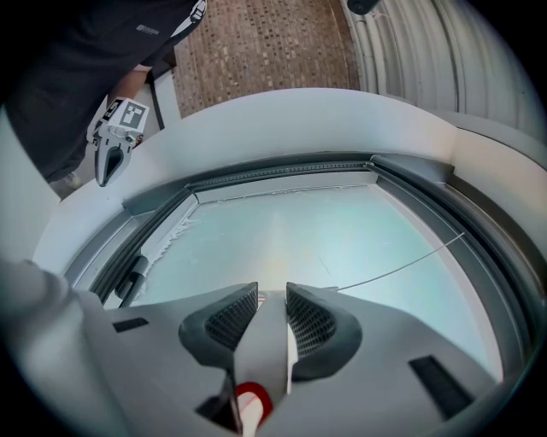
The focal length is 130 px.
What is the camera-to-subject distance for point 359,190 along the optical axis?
0.407m

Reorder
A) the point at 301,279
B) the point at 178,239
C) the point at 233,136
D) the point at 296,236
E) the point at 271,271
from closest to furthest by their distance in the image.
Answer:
the point at 301,279 < the point at 271,271 < the point at 296,236 < the point at 178,239 < the point at 233,136

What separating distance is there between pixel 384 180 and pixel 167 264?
2.349 ft

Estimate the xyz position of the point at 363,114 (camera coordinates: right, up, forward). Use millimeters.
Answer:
(351, 405, 345)

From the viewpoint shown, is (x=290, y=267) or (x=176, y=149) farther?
(x=176, y=149)

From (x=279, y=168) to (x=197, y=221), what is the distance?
1.101 feet

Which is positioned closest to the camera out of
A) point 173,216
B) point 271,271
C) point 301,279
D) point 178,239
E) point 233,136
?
point 301,279

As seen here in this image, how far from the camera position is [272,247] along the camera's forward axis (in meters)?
0.260

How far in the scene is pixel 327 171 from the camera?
419 mm

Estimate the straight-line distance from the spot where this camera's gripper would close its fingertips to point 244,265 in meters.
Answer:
0.137

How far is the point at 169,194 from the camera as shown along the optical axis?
1.822 feet

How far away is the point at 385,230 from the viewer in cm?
24.1

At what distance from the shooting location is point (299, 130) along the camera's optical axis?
416mm

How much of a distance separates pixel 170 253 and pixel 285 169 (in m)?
0.440

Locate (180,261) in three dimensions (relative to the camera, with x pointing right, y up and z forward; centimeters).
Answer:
(-21.4, -9.7, 25.7)

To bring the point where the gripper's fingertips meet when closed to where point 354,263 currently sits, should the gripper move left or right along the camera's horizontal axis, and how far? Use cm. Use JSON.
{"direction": "right", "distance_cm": 15.1}

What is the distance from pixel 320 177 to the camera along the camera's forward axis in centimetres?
43.3

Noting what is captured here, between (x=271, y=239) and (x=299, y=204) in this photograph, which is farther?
(x=299, y=204)

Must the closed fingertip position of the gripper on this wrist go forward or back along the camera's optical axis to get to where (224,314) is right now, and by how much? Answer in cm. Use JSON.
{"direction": "back", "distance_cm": 4.7}

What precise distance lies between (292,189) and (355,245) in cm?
30.4

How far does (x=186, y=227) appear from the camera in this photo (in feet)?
1.232

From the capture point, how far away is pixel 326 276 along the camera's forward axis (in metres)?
0.190

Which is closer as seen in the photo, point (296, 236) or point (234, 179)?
point (296, 236)

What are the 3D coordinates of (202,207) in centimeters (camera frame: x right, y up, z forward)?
(-28.3, 5.1, 48.2)

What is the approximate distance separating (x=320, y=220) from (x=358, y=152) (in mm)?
367

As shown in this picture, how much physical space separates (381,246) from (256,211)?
0.333 metres

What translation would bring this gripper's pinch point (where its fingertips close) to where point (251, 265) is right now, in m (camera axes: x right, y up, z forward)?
(-0.031, -0.032, 0.124)
